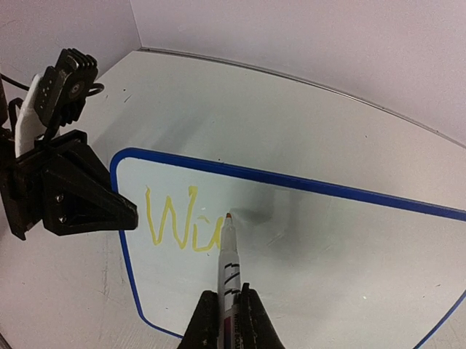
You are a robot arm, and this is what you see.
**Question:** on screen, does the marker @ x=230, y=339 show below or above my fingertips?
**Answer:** The marker @ x=230, y=339 appears below the fingertips in the picture.

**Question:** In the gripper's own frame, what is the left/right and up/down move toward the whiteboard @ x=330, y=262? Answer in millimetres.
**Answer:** It's 66 mm to the right and 31 mm down in the gripper's frame.

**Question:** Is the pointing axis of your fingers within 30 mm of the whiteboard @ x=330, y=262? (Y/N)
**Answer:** N

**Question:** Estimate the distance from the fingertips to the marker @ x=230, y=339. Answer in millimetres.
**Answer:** The gap is 32 mm.

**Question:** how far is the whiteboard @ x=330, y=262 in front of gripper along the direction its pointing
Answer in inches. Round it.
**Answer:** It's 2 in.

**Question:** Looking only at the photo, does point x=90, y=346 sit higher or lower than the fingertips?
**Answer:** Point x=90, y=346 is lower in the photo.

